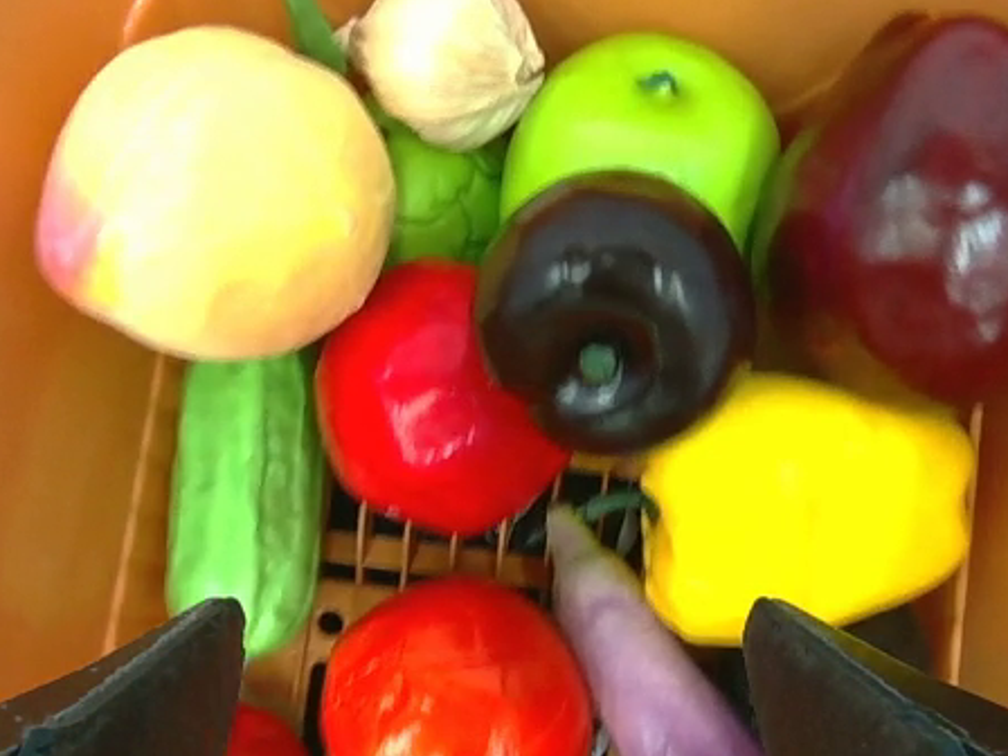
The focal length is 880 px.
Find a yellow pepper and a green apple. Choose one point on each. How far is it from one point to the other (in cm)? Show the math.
Yellow pepper: at (815, 496), depth ≈ 21.8 cm
Green apple: at (651, 102), depth ≈ 22.4 cm
Offset across the image ≈ 10.8 cm
Depth offset = 22.4 − 21.8 = 0.6 cm
Distance = √(offset across the image² + depth offset²) = √(10.8² + 0.6²) = 10.8 cm
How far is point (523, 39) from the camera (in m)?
0.23
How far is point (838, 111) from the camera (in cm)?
20.5
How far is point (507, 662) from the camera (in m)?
0.24
